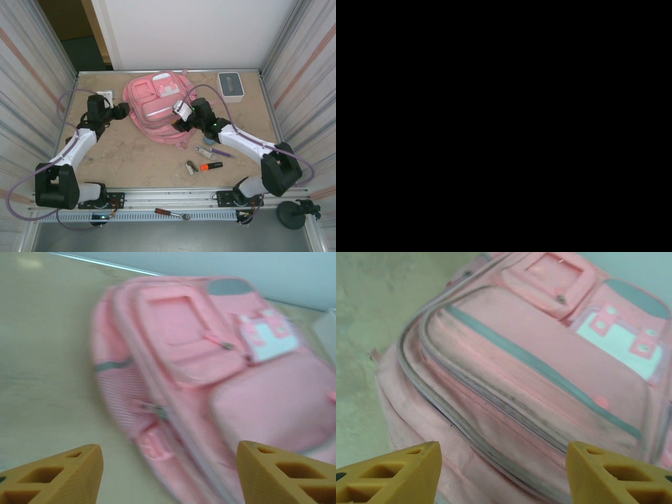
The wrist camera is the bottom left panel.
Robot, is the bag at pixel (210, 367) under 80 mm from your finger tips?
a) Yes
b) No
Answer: b)
